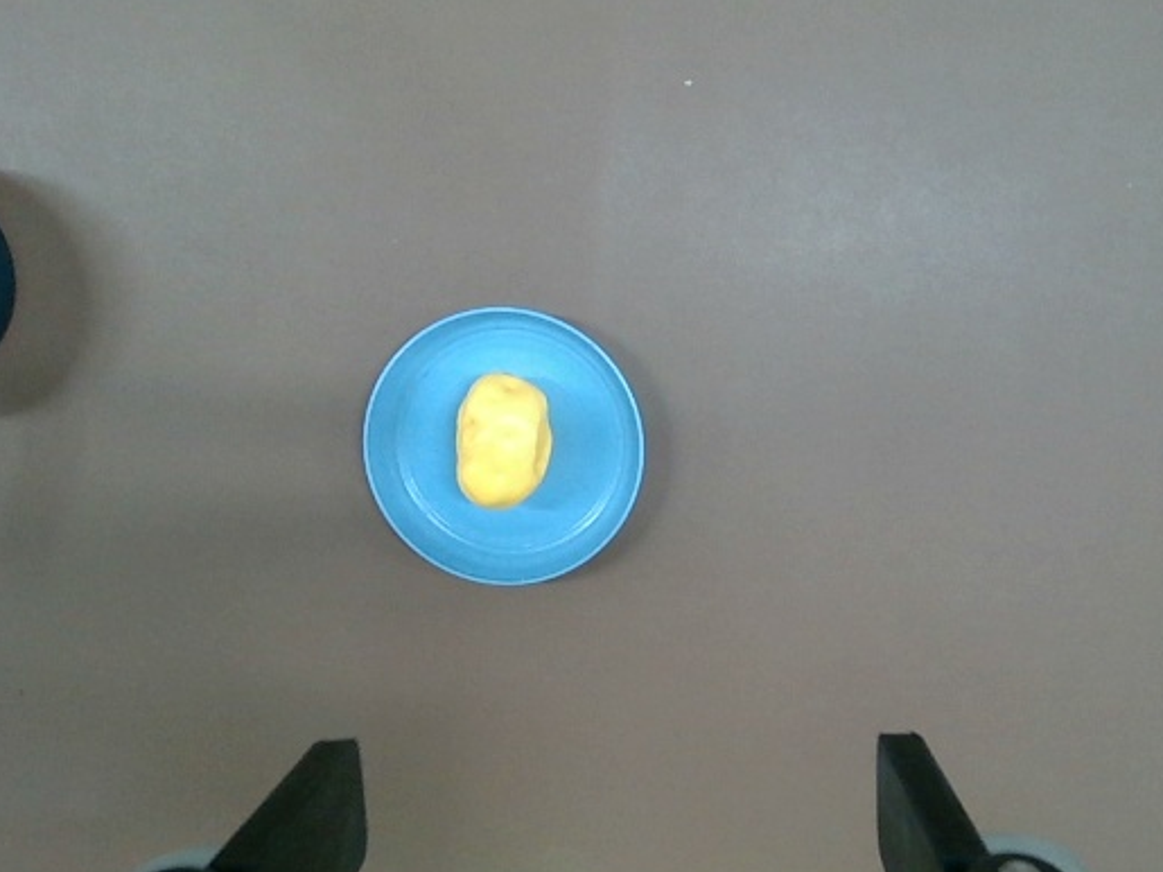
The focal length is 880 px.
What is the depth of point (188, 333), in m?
0.635
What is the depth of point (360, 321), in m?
0.632
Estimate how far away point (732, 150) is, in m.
0.608
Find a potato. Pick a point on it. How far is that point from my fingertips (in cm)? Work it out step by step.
Where the fingertips would meet: pixel (621, 751), depth ≈ 16.4 cm
Potato: pixel (502, 441), depth ≈ 58.9 cm
Forward = object depth − fingertip depth = 58.9 − 16.4 = 42.5 cm
Right of the fingertips ≈ -10.8 cm
Down from the fingertips ≈ -5.4 cm
Distance = √(forward² + right² + down²) = √(42.5² + (-10.8)² + (-5.4)²) = 44.2 cm
